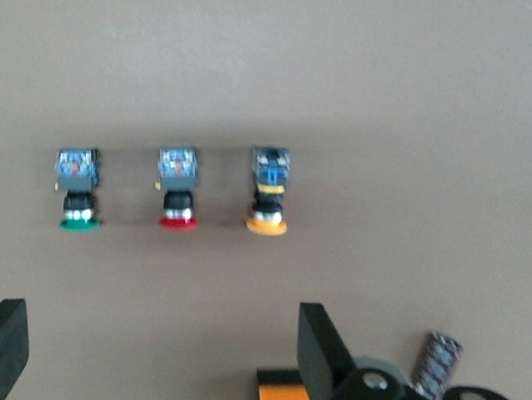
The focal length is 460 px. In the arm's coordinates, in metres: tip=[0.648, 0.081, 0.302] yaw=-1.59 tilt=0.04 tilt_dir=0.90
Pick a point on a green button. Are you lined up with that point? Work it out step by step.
Green button: at (78, 189)
Spot straight below the gripper: (192, 182)
Offset right in the image ≈ -0.109 m
Offset up in the image ≈ -0.006 m
Image right, in the arm's axes = (cos(yaw), sin(yaw)) = (cos(-1.59), sin(-1.59)) = (-0.019, -1.000)
Image up, in the arm's axes = (-sin(yaw), cos(yaw)) = (1.000, -0.019)
Move = offset right × image right + offset up × image up = -0.109 × (-0.019, -1.000) + (-0.006) × (1.000, -0.019) = (-0.004, 0.109) m
Target = tip + move = (0.648, 0.081) + (-0.004, 0.109) = (0.644, 0.190) m
Length of the move = √((-0.004)² + 0.109²) = 0.109 m
Lined up (within 0.02 m)? 0.109 ≥ 0.02, so no
